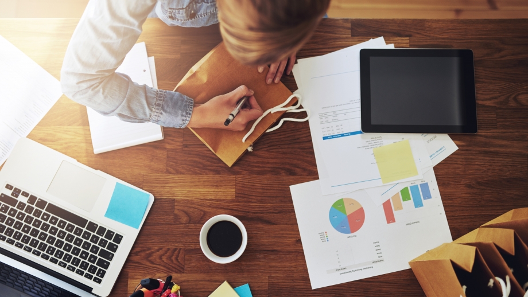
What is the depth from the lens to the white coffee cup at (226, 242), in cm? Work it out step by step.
Edge pixels: (223, 214), (223, 263)
Physical size across the line of sight ≈ 11.8 cm
Size in the image = 263 - 214 = 49 px
Focal length ≈ 320 px
Depth = focal length × physical size / size in the image = 320 × 11.8 / 49 = 77.1 cm
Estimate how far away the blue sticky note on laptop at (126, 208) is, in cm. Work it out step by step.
Edge pixels: (110, 199), (145, 212)
Physical size across the line of sight ≈ 9.5 cm
Size in the image = √((145 - 110)² + (212 - 199)²) = 37 px
Depth = focal length × physical size / size in the image = 320 × 9.5 / 37 = 82.2 cm
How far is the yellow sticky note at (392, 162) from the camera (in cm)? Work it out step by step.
Edge pixels: (390, 143), (400, 180)
Physical size across the line of sight ≈ 9.9 cm
Size in the image = √((400 - 390)² + (180 - 143)²) = 38 px
Depth = focal length × physical size / size in the image = 320 × 9.9 / 38 = 83.4 cm
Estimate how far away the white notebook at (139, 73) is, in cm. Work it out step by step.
Edge pixels: (134, 44), (147, 143)
Physical size across the line of sight ≈ 26.4 cm
Size in the image = √((147 - 134)² + (143 - 44)²) = 100 px
Depth = focal length × physical size / size in the image = 320 × 26.4 / 100 = 84.5 cm
